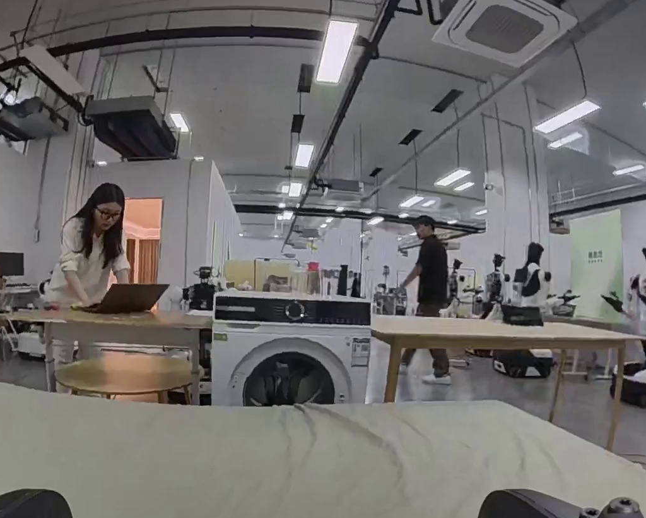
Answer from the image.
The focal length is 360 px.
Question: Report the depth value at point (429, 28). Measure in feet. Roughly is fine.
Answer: Point (429, 28) sits about 17 feet away.

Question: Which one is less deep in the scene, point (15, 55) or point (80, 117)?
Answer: Point (15, 55), it seems.

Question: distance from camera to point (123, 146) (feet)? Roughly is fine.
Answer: It's roughly 17 feet from the lens.

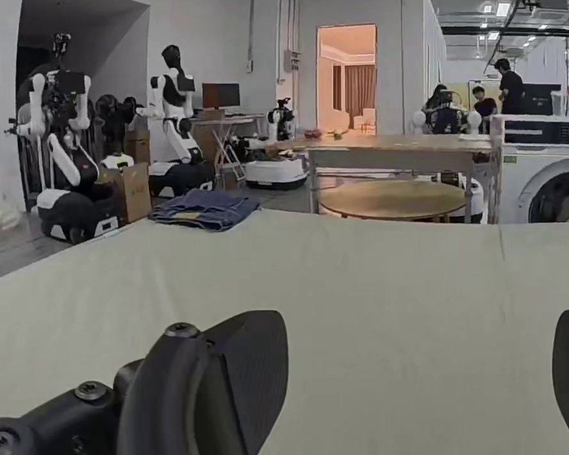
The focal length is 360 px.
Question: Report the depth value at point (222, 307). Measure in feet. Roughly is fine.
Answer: Point (222, 307) sits about 2 feet away.

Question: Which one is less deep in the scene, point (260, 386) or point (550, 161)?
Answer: Point (260, 386), it seems.

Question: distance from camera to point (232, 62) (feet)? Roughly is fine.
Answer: It's roughly 19 feet from the lens.

